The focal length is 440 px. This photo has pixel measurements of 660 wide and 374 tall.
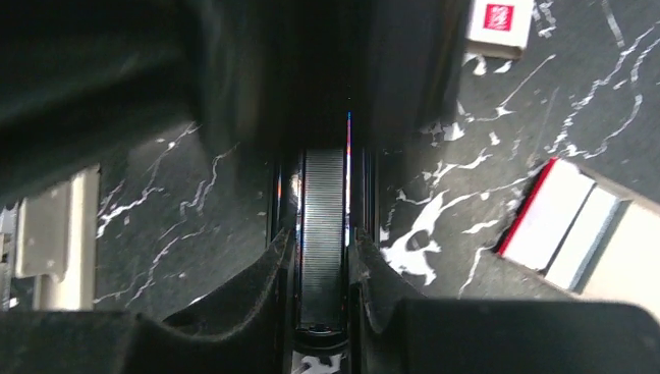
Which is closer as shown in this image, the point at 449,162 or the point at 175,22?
the point at 175,22

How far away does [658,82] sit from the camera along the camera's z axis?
0.149 metres

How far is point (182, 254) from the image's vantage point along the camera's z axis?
179 millimetres

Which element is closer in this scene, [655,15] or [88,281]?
[655,15]

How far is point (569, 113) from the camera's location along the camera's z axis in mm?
154

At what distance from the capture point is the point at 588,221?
143 millimetres

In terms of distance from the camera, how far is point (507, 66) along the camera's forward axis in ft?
0.523

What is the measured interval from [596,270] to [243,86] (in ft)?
0.416

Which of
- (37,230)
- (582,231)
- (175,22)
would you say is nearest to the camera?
(175,22)

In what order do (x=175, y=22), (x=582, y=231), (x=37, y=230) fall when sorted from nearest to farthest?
1. (x=175, y=22)
2. (x=582, y=231)
3. (x=37, y=230)

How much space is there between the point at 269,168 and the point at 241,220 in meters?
0.023

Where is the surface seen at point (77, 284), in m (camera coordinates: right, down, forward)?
(-0.100, 0.039, 0.178)

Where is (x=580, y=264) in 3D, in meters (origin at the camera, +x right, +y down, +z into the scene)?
(0.083, 0.026, 0.143)

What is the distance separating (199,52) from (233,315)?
0.156 feet

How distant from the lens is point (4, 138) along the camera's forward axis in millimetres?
77

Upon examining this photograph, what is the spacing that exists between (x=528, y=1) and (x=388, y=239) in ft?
0.318

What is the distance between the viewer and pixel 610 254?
0.465 feet

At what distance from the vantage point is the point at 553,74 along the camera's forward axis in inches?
6.14

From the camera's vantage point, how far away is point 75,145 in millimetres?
85

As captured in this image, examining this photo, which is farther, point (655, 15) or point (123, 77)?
point (655, 15)

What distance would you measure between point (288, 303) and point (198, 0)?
0.056m

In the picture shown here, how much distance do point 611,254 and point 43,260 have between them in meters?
0.202

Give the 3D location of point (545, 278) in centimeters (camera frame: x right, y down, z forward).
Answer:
(7.2, 3.1, 14.4)
